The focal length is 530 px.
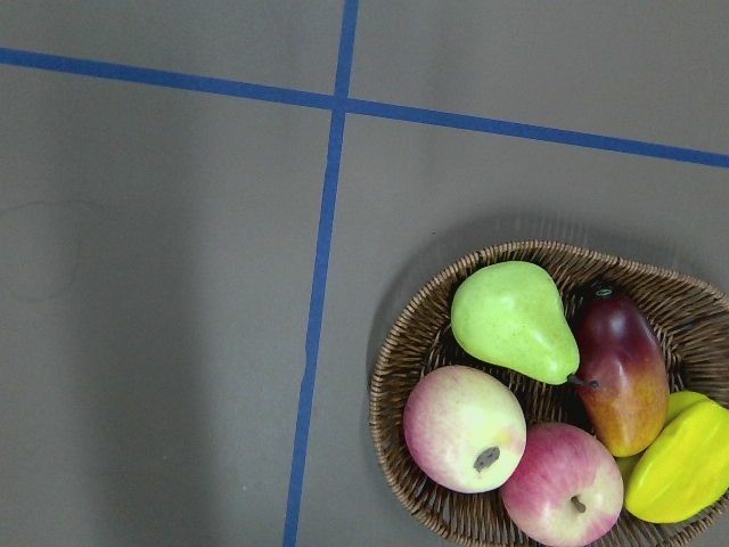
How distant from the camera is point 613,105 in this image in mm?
400

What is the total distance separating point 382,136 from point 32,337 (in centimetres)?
28.5

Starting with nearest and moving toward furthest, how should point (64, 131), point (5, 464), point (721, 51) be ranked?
1. point (64, 131)
2. point (5, 464)
3. point (721, 51)

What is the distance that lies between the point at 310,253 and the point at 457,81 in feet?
0.54

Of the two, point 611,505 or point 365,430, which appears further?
point 365,430

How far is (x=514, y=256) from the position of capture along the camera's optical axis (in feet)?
1.22

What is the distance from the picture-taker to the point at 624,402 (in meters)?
0.37

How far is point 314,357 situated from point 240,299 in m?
0.07

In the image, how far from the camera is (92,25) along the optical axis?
346mm

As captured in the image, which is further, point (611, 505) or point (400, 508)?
point (400, 508)

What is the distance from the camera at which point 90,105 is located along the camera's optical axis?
1.157 feet

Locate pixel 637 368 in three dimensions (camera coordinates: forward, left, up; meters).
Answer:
(0.363, -0.188, -0.067)

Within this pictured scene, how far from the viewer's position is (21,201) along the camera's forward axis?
0.35m

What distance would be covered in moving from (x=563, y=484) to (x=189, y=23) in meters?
0.40

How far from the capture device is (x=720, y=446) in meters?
0.38

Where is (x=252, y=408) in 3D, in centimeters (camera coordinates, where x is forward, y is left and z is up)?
(39.5, 8.5, -10.3)

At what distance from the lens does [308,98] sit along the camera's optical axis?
0.37 metres

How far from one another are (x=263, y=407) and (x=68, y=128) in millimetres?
238

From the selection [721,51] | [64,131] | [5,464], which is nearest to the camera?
[64,131]

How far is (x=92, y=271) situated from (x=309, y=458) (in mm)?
210

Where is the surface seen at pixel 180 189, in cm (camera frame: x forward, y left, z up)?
(36.7, 12.9, 5.7)

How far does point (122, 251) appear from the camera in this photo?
368 mm
